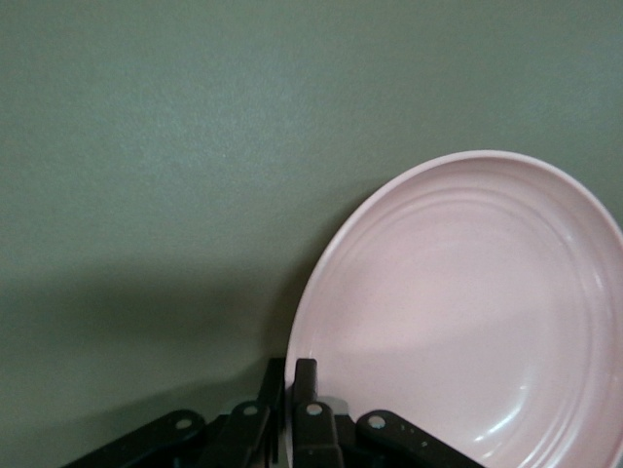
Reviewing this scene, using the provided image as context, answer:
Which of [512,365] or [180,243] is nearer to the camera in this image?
[180,243]

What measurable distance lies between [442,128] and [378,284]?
82 mm

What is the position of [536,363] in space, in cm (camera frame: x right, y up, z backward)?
(11.6, -6.5, -19.5)

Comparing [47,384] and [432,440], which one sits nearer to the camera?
[432,440]

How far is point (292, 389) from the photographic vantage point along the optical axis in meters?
0.140

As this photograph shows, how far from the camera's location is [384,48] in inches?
6.74

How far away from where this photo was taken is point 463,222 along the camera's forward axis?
0.577 ft

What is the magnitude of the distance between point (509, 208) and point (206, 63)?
0.149 meters

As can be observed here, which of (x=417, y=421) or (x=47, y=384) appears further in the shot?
(x=417, y=421)

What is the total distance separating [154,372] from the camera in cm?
15.0

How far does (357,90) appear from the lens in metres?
0.169

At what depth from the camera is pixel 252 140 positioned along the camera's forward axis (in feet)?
0.513

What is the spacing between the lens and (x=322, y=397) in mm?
162

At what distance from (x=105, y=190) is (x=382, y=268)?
4.59 inches

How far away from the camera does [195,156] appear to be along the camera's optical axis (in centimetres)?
15.0

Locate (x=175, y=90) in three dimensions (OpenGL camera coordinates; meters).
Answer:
(-0.054, 0.058, -0.147)

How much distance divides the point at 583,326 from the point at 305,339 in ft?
0.491

